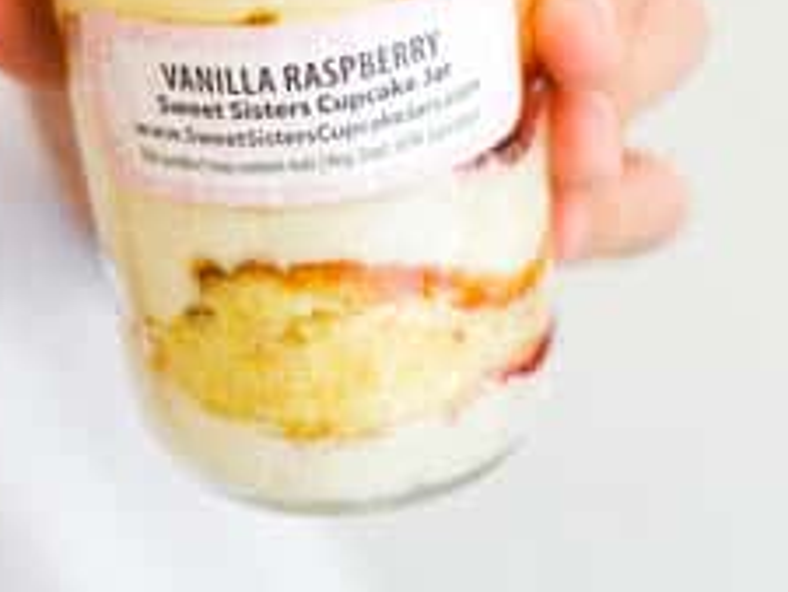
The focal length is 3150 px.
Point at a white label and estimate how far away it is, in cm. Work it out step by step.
Pixel: (306, 96)
Edge pixels: (89, 120), (520, 71)
Span in pixels = √((520 − 89)² + (120 − 71)²) = 434 px
True span ≈ 5.5 cm
Depth = focal length × true span / span in pixels = 3150 × 5.5 / 434 = 39.9 cm
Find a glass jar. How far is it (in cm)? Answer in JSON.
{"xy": [313, 89], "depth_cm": 39.8}
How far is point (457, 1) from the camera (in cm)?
40.5
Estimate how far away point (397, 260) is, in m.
0.414
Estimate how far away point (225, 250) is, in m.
0.414
